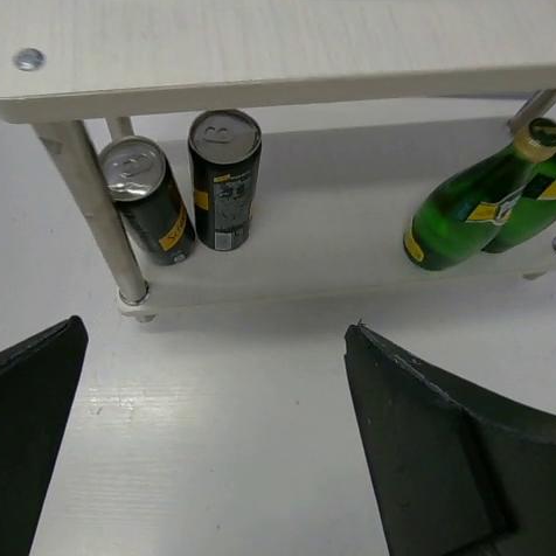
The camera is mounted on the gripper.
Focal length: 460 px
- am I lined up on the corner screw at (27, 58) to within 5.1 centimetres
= No.
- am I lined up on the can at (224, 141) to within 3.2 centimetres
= No.
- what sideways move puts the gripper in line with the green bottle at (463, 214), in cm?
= right 19.6
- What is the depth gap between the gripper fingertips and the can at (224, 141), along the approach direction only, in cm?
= 21.6
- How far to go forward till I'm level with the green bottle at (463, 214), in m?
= 0.203
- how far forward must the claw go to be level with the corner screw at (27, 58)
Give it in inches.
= 4.3
